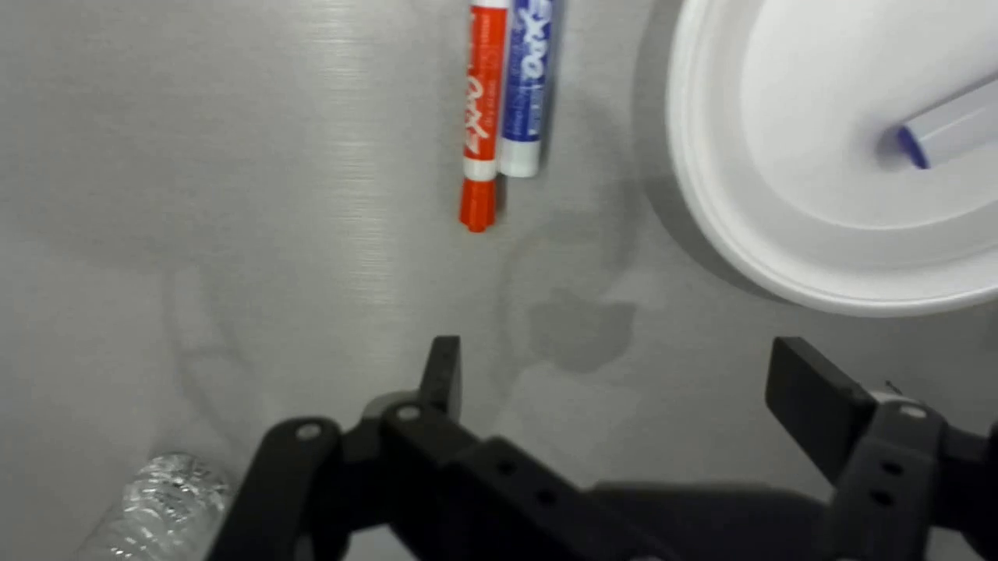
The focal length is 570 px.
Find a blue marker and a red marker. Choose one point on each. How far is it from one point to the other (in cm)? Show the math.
Blue marker: pixel (532, 45), depth ≈ 23.6 cm
Red marker: pixel (483, 94), depth ≈ 24.7 cm
Difference in the image plane ≈ 2.6 cm
Depth difference = 24.7 - 23.6 = 1.1 cm
Distance = √(difference in the image plane² + depth difference²) = √(2.6² + 1.1²) = 2.8 cm
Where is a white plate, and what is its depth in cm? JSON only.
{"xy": [861, 232], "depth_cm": 27.2}
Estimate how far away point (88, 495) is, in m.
0.438
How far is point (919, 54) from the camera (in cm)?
23.6
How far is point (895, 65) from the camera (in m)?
0.239
